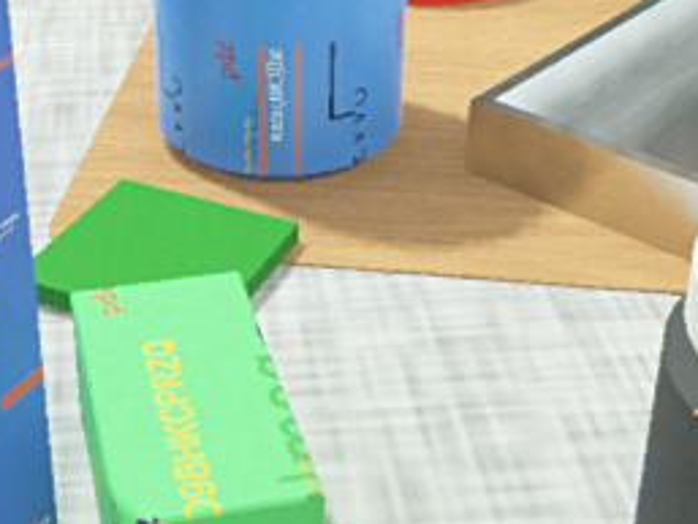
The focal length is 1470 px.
Input: Depth-wise, the box located at x=194, y=465 or the spot at pixel x=473, y=131: which comes first?
A) the box located at x=194, y=465
B) the spot at pixel x=473, y=131
Output: A
Input: What's the additional depth of the spot at pixel x=61, y=365 compared with the spot at pixel x=4, y=275?
A) 8 inches
B) 5 inches
C) 24 inches
D) 14 inches
Output: B
Input: Is the spot at pixel x=42, y=416 nearer to the camera than the spot at pixel x=191, y=253, or the other way round?
A) the spot at pixel x=191, y=253
B) the spot at pixel x=42, y=416
Output: B
Input: Please determine how far apart the spot at pixel x=42, y=416 and the spot at pixel x=61, y=275 are.
A) 8 inches
B) 2 inches
C) 1 inch
D) 5 inches
Output: D
Input: need distance the box located at x=194, y=465 to the spot at pixel x=4, y=275
A) 2 inches
B) 9 inches
C) 18 inches
D) 5 inches
Output: A
Input: Depth of the spot at pixel x=259, y=55 from the viewer?
A) 18 inches
B) 9 inches
Output: A
